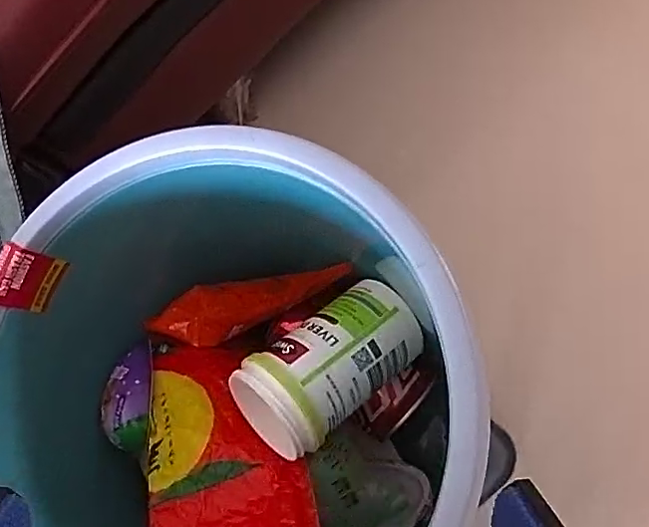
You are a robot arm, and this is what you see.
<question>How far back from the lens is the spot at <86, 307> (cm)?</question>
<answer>30.4</answer>
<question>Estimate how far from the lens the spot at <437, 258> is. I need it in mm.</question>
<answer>202</answer>
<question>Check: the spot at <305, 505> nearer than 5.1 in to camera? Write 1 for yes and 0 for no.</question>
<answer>0</answer>
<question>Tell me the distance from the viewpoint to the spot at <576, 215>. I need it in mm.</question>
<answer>613</answer>
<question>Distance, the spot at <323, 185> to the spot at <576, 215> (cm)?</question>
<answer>46.8</answer>
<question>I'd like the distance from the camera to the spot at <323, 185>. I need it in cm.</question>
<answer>23.0</answer>
